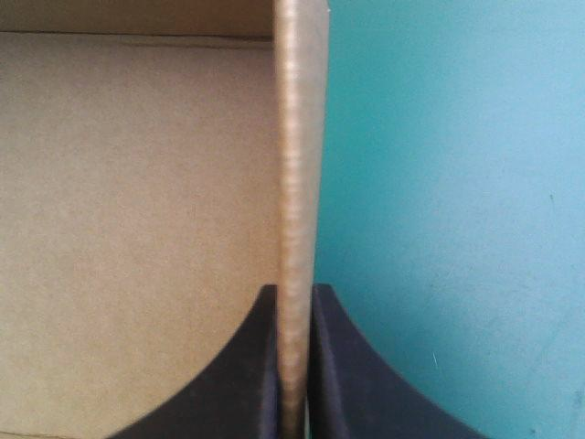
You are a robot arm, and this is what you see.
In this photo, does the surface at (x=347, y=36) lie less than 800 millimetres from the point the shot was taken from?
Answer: yes
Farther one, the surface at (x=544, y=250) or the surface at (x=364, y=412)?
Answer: The surface at (x=544, y=250) is further.
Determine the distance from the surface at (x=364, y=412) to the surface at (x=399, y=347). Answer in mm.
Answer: Straight line: 328 millimetres.
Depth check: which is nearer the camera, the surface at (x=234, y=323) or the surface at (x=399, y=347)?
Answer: The surface at (x=234, y=323) sits closer.
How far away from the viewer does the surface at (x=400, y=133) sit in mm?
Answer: The camera is 447 millimetres from the surface at (x=400, y=133).
